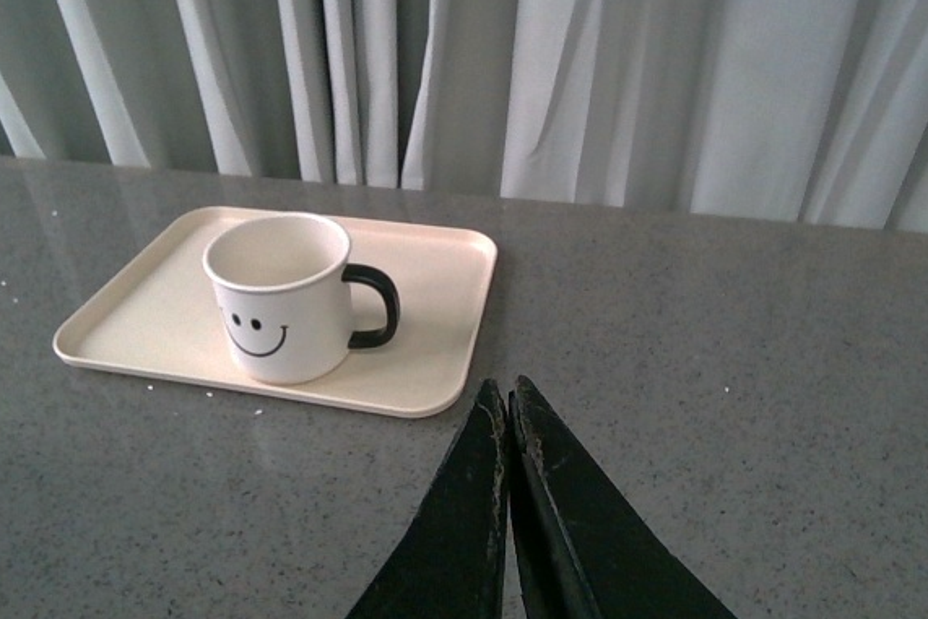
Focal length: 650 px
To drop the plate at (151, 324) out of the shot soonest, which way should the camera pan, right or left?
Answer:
Right.
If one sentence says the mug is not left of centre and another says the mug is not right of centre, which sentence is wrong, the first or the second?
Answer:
The first.
